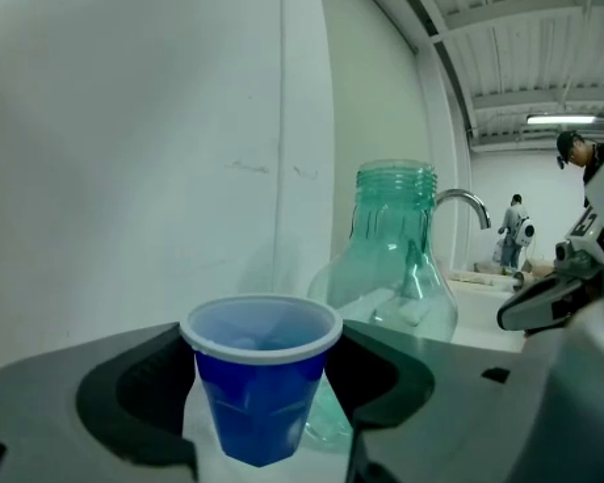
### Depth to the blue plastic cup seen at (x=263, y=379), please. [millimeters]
63

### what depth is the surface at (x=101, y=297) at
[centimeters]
10.7

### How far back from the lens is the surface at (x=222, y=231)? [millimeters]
173

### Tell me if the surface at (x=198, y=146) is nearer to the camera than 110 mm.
No.

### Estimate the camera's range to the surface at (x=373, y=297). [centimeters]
14.0

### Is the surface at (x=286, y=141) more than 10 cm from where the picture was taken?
Yes.

